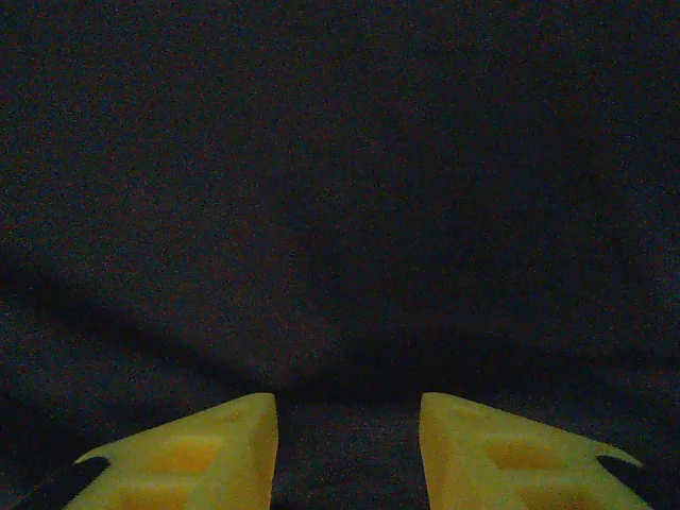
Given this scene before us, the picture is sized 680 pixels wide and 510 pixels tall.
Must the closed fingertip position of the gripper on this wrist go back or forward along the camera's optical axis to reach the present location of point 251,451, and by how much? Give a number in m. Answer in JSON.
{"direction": "back", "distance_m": 0.021}

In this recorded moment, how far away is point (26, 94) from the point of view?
14.6cm

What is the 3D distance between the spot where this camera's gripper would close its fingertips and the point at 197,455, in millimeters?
34

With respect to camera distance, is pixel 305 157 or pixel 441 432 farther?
pixel 305 157

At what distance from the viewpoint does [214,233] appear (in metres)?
0.145

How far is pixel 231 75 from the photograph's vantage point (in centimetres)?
14.2

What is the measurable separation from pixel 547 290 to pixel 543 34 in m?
0.084

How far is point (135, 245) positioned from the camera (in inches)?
5.80

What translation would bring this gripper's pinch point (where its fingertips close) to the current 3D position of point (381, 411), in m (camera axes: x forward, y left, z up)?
(0.053, -0.013, -0.019)

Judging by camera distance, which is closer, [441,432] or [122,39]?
[441,432]

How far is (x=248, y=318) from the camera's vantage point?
14.7 cm

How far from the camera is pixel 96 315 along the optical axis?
14.9cm

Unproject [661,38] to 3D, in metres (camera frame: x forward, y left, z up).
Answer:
(0.131, -0.102, 0.070)

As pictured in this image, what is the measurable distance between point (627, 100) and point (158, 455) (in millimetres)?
162

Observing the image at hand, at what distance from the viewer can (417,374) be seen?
5.68 inches

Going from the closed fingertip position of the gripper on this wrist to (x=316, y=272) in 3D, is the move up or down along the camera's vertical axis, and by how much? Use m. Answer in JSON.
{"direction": "up", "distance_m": 0.030}

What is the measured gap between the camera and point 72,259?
149 mm

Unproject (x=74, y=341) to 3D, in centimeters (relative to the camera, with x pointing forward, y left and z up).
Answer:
(15.0, 9.7, -3.0)

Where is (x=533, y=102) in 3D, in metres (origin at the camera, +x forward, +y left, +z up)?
(0.135, -0.063, 0.051)

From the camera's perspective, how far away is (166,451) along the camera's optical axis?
7.1 centimetres

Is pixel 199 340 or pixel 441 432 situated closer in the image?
pixel 441 432

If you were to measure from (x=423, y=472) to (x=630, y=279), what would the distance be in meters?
0.096

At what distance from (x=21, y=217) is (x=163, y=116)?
6.4 centimetres

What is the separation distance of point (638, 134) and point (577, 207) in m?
0.030

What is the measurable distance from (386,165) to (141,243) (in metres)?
0.090
